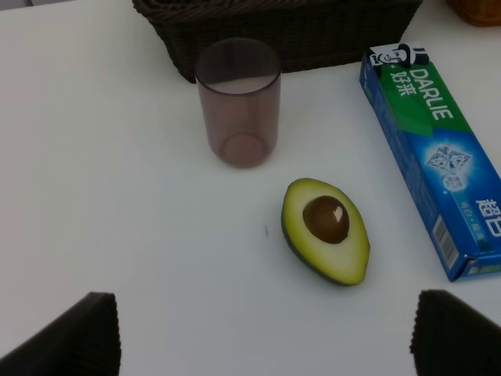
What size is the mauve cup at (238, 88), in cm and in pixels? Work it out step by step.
True size ≈ 10.9 cm
Endpoints: (238, 38), (238, 166)
Size in the image = 166 − 38 = 128 px
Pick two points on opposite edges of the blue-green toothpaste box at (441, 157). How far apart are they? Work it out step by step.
True size ≈ 22.8 cm
Endpoints: (391, 45), (494, 273)
Size in the image = √((494 − 391)² + (273 − 45)²) = 250 px
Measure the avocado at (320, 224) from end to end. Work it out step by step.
True size ≈ 8.2 cm
Endpoints: (286, 190), (365, 269)
Size in the image = √((365 − 286)² + (269 − 190)²) = 112 px
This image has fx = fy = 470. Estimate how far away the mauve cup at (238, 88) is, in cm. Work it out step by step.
Depth = focal length × true size / size in the image = 470 × 10.9 / 128 = 40.0 cm
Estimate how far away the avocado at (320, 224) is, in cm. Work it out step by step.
Depth = focal length × true size / size in the image = 470 × 8.2 / 112 = 34.4 cm
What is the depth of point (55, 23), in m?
0.554
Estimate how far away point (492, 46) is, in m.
0.524
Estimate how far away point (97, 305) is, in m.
0.104
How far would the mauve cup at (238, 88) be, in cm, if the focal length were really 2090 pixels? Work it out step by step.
Depth = focal length × true size / size in the image = 2090 × 10.9 / 128 = 178.0 cm
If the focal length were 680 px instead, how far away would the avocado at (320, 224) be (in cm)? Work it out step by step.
Depth = focal length × true size / size in the image = 680 × 8.2 / 112 = 49.8 cm
